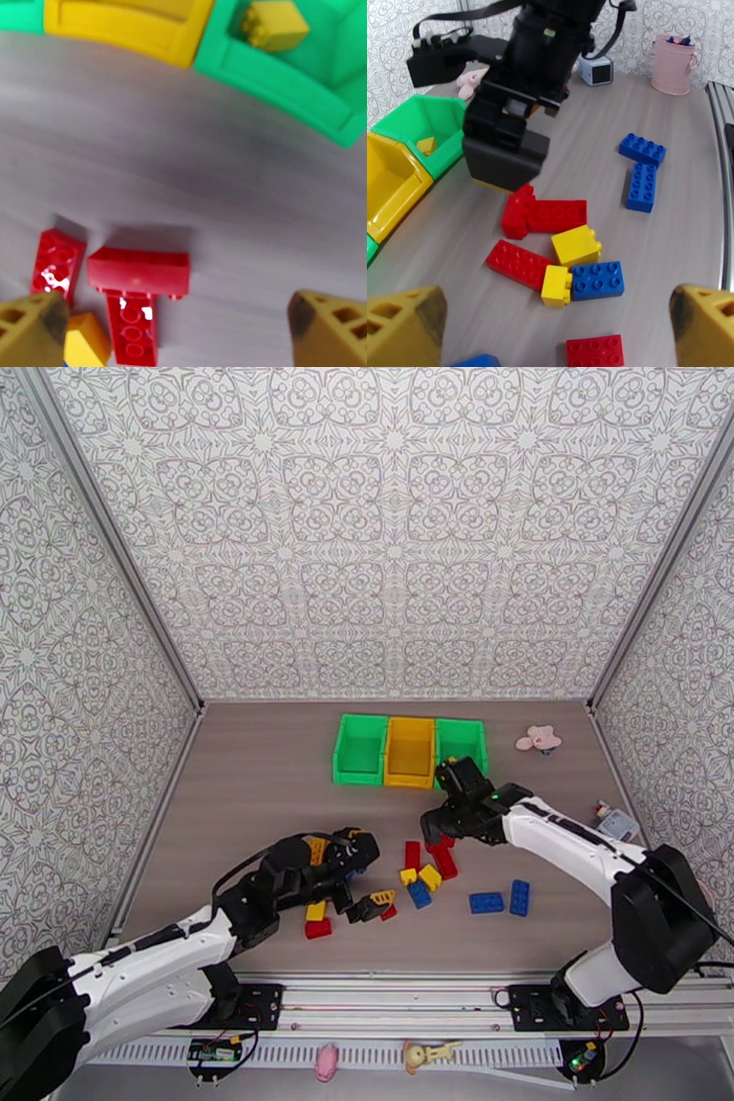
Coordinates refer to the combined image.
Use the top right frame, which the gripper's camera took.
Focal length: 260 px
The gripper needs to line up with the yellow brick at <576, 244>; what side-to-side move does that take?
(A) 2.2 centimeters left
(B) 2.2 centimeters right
(B) 2.2 centimeters right
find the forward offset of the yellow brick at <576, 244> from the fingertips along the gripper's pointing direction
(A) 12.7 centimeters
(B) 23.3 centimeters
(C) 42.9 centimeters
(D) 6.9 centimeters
(A) 12.7 centimeters
